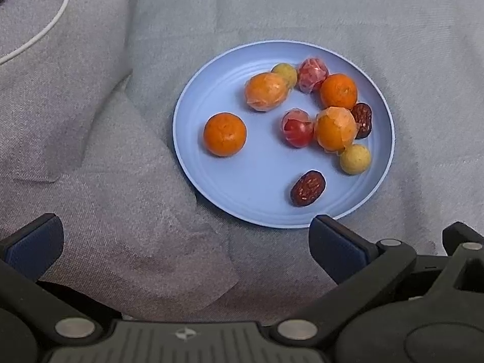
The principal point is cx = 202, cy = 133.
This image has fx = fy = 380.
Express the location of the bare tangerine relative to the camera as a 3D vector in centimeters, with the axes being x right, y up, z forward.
(2.9, -0.6, 31.7)
